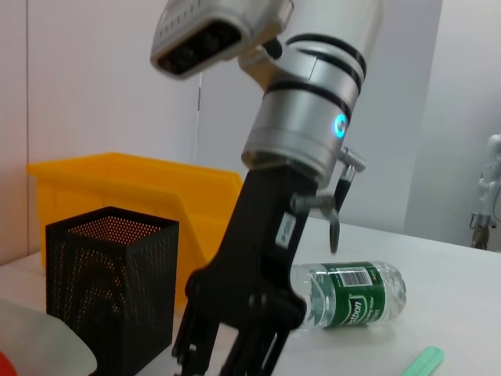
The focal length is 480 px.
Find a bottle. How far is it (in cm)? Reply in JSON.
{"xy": [348, 294], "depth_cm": 44.3}
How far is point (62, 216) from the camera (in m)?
0.498
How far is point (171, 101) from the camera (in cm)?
82.5
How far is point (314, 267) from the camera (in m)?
0.461
